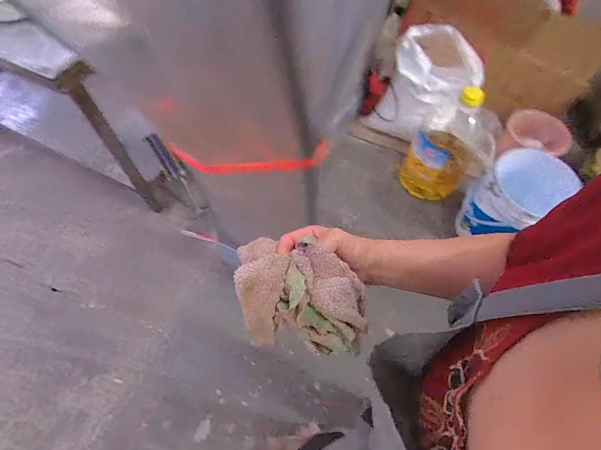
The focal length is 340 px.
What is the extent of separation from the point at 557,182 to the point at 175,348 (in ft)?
4.858

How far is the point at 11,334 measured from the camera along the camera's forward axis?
1283 millimetres

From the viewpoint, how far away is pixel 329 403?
1.163 meters

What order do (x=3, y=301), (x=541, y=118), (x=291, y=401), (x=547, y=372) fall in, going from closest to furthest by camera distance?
(x=547, y=372) → (x=291, y=401) → (x=3, y=301) → (x=541, y=118)

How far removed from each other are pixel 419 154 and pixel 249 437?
4.010 ft

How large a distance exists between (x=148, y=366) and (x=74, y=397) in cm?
24.8

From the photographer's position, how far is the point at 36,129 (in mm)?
1502

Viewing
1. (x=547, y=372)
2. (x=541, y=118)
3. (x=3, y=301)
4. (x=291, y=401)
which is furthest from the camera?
(x=541, y=118)

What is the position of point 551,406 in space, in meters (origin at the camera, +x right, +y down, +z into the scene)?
(0.135, 0.098, 0.182)

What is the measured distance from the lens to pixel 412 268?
404 millimetres

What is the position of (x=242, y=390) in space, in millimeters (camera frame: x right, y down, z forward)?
(-201, 571, 1170)

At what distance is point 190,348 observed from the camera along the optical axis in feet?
4.053

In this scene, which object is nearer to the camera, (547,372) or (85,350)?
(547,372)

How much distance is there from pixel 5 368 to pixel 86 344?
267 mm

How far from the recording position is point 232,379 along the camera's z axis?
118.6 centimetres

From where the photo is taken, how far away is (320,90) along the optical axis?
5.138 ft

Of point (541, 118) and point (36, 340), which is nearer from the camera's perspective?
point (36, 340)

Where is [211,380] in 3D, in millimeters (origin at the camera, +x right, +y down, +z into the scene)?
(-307, 539, 1176)

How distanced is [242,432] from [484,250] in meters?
1.022

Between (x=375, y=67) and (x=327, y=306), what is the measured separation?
4.670 ft

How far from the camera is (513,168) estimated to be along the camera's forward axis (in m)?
1.244

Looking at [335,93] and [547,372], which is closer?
[547,372]

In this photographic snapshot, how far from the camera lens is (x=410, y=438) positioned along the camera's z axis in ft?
0.892
